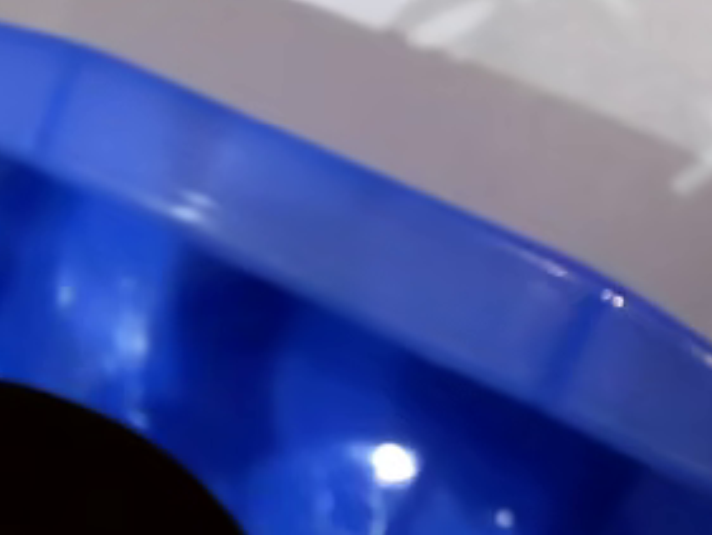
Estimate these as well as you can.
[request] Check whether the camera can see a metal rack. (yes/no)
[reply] No.
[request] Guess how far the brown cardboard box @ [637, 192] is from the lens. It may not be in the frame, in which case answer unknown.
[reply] unknown
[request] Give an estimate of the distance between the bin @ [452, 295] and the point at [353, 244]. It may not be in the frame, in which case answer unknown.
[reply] It's about 10 mm.
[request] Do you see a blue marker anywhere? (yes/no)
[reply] No.
